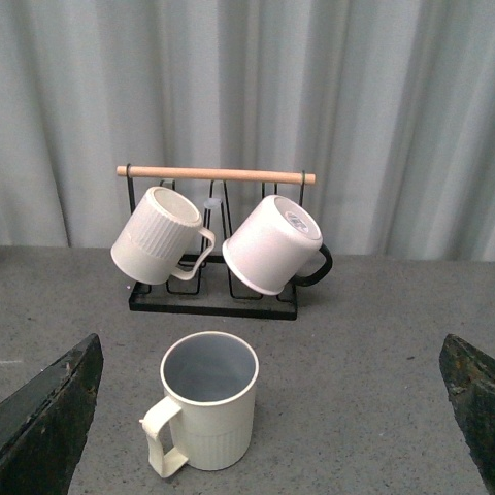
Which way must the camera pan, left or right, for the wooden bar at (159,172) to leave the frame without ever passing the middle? right
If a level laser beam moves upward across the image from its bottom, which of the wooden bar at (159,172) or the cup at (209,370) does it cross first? the cup
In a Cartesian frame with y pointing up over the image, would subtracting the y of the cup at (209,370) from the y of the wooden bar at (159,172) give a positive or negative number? positive
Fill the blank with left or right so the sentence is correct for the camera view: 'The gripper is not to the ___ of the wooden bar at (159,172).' left
